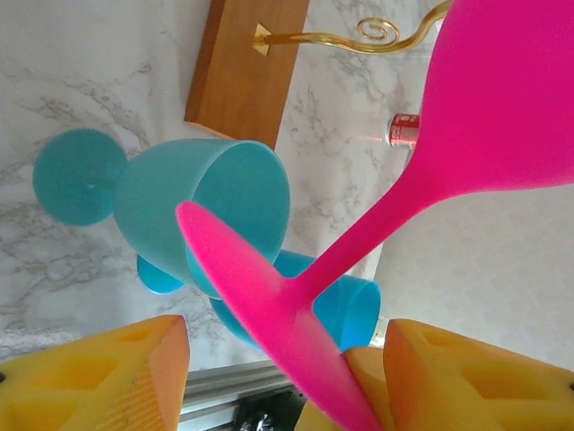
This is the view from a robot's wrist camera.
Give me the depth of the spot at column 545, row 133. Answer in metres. 0.09 metres
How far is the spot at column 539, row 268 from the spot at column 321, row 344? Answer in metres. 0.80 metres
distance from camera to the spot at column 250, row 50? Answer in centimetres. 39 centimetres
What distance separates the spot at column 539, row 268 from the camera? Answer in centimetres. 74 centimetres
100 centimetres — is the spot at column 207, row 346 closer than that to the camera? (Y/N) Y
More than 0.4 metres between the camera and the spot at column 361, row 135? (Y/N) Y
